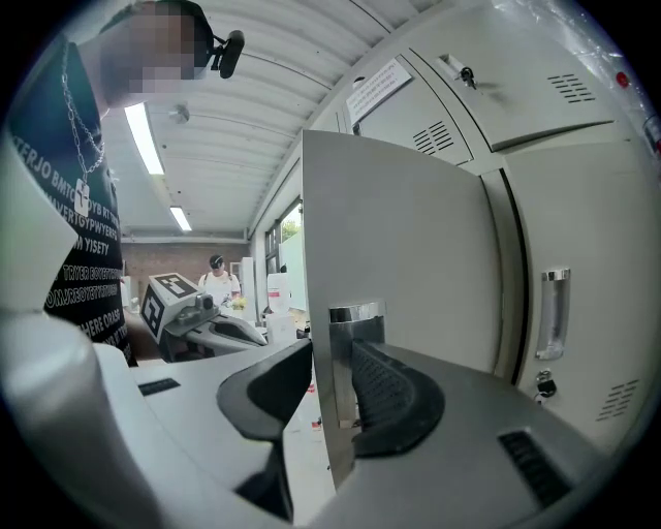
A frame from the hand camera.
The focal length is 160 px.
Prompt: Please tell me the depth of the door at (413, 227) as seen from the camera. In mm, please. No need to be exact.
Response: Around 116 mm

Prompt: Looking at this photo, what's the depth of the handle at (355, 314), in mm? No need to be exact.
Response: Around 103 mm

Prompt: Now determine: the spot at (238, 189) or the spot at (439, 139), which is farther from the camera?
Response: The spot at (238, 189)

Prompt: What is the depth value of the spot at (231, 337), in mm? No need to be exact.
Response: Around 171 mm

